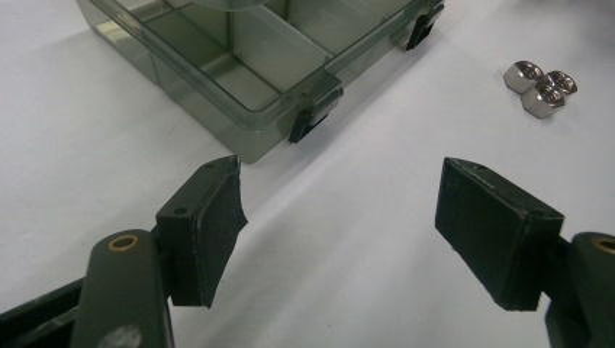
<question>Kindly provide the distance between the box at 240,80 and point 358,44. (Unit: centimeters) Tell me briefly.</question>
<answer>Taking depth into account, the box at 240,80 and point 358,44 are 6.8 cm apart.</answer>
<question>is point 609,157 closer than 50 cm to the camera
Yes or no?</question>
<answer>yes</answer>
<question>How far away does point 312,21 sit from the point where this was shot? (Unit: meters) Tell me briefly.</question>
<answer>From the lens, point 312,21 is about 0.192 m away.</answer>
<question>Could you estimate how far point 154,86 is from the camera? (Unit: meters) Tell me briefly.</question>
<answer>The estimated depth of point 154,86 from the camera is 0.164 m.</answer>
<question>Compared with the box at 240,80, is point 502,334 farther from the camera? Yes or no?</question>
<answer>no</answer>
